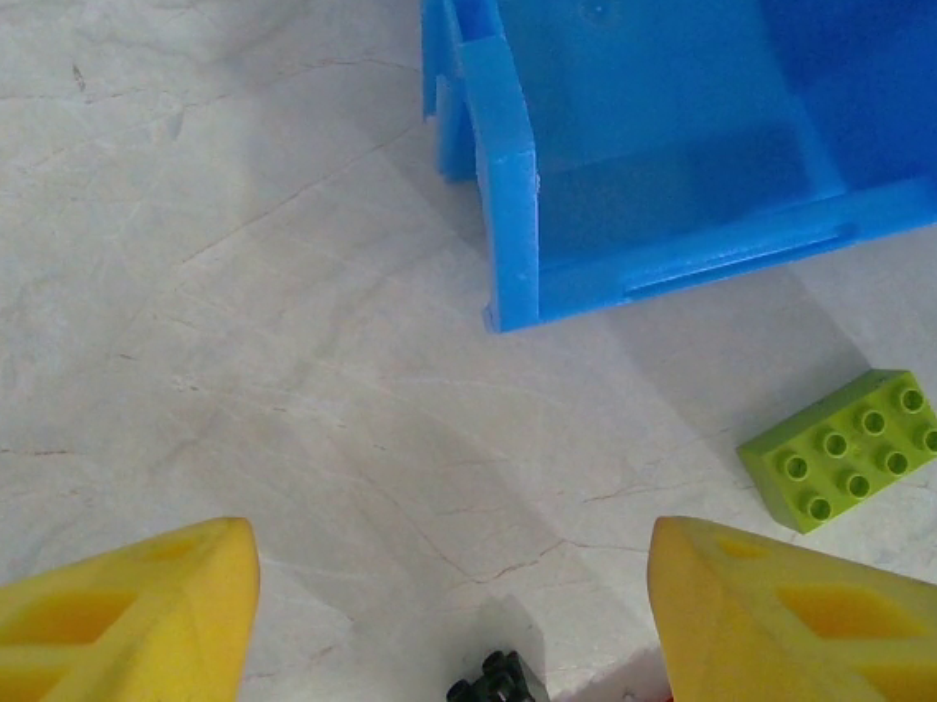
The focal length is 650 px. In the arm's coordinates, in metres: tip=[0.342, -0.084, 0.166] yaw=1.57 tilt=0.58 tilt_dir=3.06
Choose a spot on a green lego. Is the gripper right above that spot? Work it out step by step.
Green lego: pixel (875, 430)
Where the gripper would land: (429, 453)
Error right in the picture ~ 0.156 m
Error up in the picture ~ 0.007 m
Picture right, in the arm's axes = (cos(yaw), sin(yaw)) = (cos(1.57), sin(1.57)) = (0.001, 1.000)
Picture up, in the arm's axes = (-sin(yaw), cos(yaw)) = (-1.000, 0.001)
Move = error right * picture right + error up * picture up = 0.156 * (0.001, 1.000) + 0.007 * (-1.000, 0.001) = (-0.007, 0.156) m
Target = tip + move = (0.342, -0.084) + (-0.007, 0.156) = (0.335, 0.072) m
Length of the move = sqrt((-0.007)**2 + 0.156**2) = 0.156 m
Lined up (within 0.02 m)? 0.156 >= 0.02, so no
